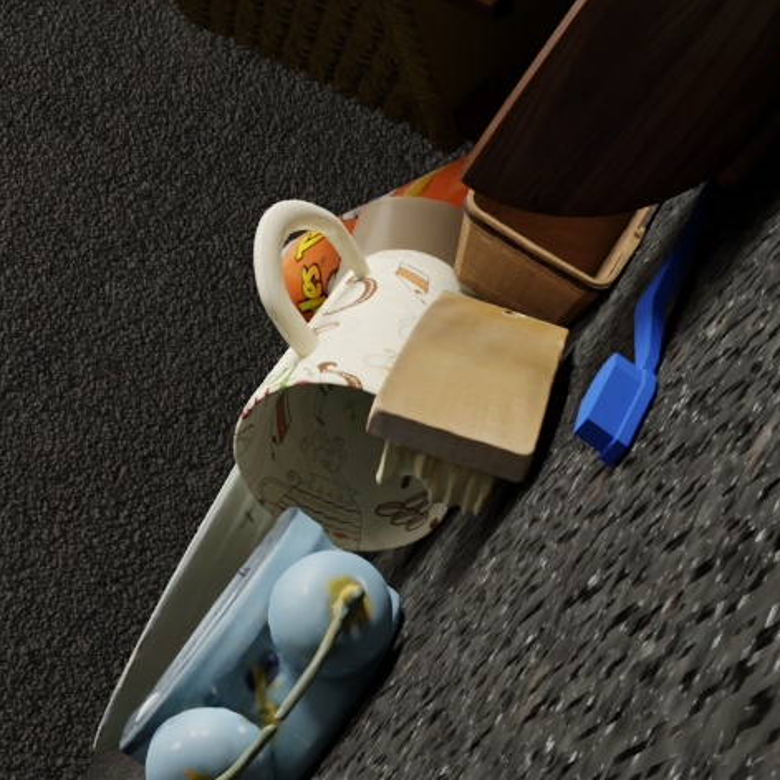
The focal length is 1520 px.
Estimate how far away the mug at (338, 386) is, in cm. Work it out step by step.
Edges: (380, 197), (380, 551)
Physical span across the line of sight ~ 13.3 cm
Span in pixels = 551 - 197 = 354 px
Depth = focal length * physical span / span in pixels = 1520 * 13.3 / 354 = 57.1 cm
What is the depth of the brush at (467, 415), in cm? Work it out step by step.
Edges: (499, 306), (434, 502)
Physical span across the line of sight ~ 6.6 cm
Span in pixels = sqrt((499 - 434)**2 + (502 - 306)**2) = 206 px
Depth = focal length * physical span / span in pixels = 1520 * 6.6 / 206 = 48.7 cm
